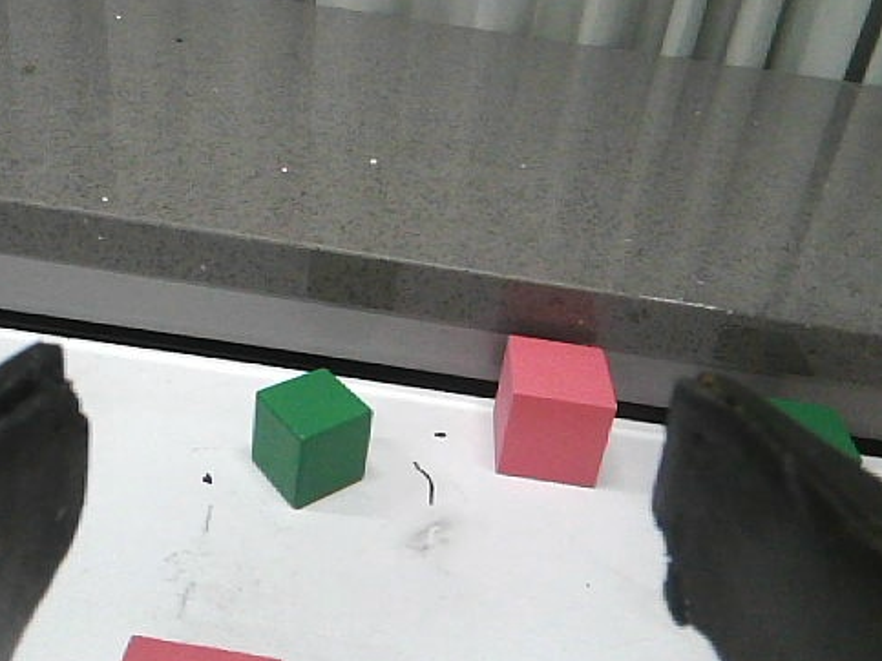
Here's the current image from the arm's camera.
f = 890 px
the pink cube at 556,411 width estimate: 7.0 cm
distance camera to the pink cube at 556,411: 51.0 cm
